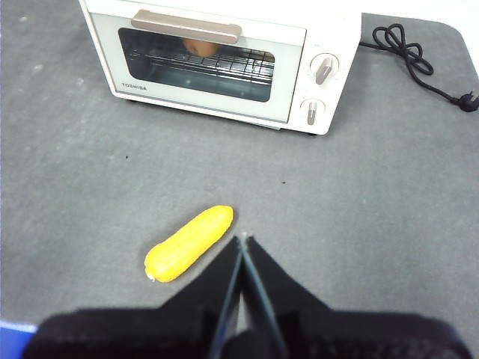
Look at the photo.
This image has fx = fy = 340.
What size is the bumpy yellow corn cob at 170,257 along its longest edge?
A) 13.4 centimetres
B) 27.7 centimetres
A
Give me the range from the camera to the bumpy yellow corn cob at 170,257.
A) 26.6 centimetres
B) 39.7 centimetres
B
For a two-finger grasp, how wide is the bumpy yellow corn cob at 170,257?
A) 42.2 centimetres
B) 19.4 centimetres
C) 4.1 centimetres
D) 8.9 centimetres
C
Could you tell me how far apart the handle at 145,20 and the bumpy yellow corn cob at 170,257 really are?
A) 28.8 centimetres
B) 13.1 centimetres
A
